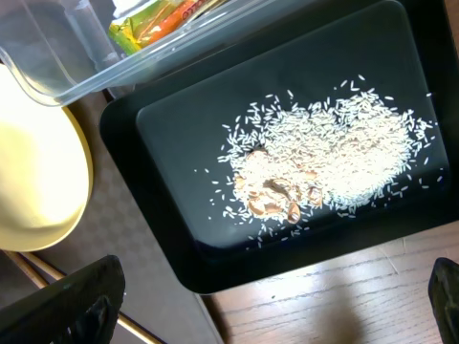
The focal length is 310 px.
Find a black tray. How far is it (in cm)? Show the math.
Position in the image: (382, 39)
Edge pixels: (261, 31), (329, 257)
Apparent span = sqrt((329 - 261)^2 + (257 - 31)^2) = 236 px
Physical span ≈ 20.3 cm
Depth = focal length * physical span / apparent span = 310 * 20.3 / 236 = 26.7 cm
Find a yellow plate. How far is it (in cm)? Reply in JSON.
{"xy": [30, 154], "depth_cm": 30.3}
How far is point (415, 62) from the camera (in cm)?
24.6
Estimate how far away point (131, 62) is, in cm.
17.4
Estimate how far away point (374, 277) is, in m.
0.307
